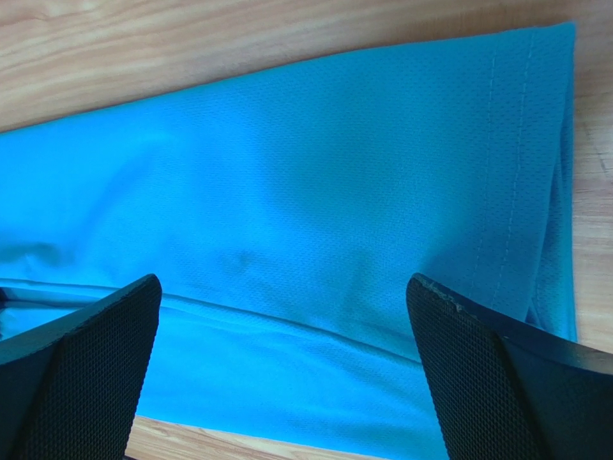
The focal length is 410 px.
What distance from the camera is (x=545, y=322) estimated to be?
0.15m

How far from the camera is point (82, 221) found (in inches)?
9.02

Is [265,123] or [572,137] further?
[265,123]

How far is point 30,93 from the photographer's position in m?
0.20

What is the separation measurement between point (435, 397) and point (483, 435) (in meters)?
0.03

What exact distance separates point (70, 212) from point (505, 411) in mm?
234

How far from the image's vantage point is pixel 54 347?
80mm

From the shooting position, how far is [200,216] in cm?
19.7

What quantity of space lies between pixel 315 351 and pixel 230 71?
13.8 cm

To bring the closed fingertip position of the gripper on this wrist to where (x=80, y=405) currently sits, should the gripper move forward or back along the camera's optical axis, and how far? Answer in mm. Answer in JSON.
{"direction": "back", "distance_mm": 61}

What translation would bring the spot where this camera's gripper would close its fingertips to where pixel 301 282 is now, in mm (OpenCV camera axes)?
(5, 7, 41)

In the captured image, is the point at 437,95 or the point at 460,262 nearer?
the point at 437,95

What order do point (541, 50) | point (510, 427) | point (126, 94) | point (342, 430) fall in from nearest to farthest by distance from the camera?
point (510, 427)
point (541, 50)
point (126, 94)
point (342, 430)

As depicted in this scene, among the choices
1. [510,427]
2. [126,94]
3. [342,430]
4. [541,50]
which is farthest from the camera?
[342,430]

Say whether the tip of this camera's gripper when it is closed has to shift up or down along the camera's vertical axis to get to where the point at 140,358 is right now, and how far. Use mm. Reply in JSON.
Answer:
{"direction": "down", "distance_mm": 23}

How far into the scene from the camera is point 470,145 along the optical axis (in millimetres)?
134

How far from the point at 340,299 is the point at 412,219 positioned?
53 millimetres

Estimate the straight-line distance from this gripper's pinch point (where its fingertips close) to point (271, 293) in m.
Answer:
0.05

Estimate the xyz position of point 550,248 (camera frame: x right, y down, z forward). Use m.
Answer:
(0.082, 0.006, 0.141)

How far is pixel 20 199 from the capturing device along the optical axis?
0.805 ft

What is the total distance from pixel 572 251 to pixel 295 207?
102mm

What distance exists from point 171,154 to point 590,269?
0.561ft

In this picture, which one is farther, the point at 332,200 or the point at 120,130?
the point at 120,130

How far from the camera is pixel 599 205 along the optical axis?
0.13 meters

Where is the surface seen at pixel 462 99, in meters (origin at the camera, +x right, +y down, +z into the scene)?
(0.048, -0.040, 0.129)

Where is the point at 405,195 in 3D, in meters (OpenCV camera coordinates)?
(0.036, -0.013, 0.152)

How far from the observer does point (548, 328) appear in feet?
0.50
